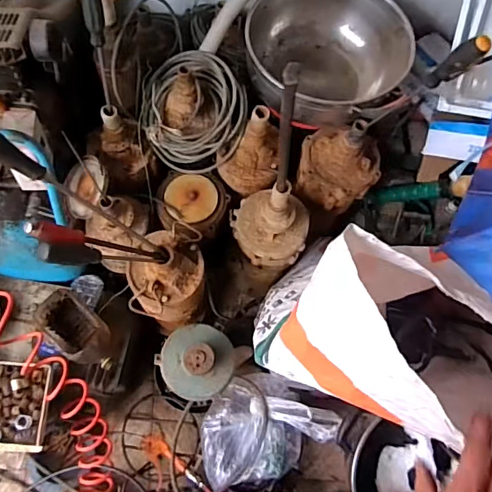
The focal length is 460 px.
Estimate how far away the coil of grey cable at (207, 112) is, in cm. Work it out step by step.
Endpoints: (194, 50), (194, 170)
Real size ~ 25.7 cm
Size in pixels = 170 - 50 = 120 px
Depth = focal length * real size / size in pixels = 460 * 25.7 / 120 = 98.5 cm
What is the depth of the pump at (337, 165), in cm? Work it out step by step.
Endpoints: (336, 128), (336, 217)
Real size ~ 18.7 cm
Size in pixels = 217 - 128 = 89 px
Depth = focal length * real size / size in pixels = 460 * 18.7 / 89 = 96.7 cm
